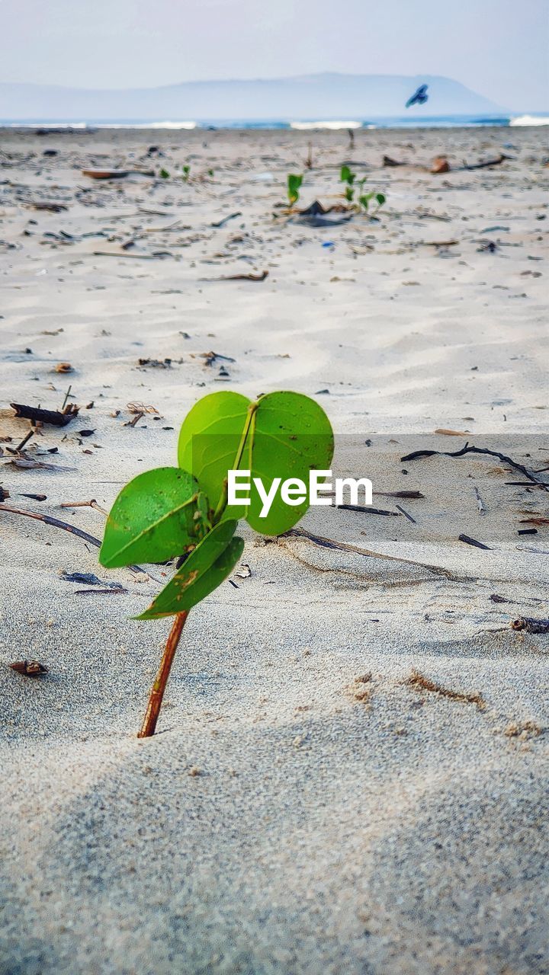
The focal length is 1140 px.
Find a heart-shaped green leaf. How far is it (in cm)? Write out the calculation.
Position in the image: (285, 453)
Edges: (268, 535), (298, 393)
Span in the image = sqrt((298 - 268)^2 + (535 - 393)^2) = 145 px
True span: about 6.2 cm
Distance = focal length * true span / span in the image = 1140 * 6.2 / 145 = 48.7 cm
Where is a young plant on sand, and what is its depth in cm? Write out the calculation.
Position in the image: (205, 508)
Edges: (141, 736), (287, 394)
Span in the image = sqrt((287 - 141)^2 + (736 - 394)^2) = 372 px
True span: about 15.8 cm
Distance = focal length * true span / span in the image = 1140 * 15.8 / 372 = 48.4 cm
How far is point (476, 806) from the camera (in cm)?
49.6
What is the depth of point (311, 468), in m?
0.494
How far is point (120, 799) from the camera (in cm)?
50.0
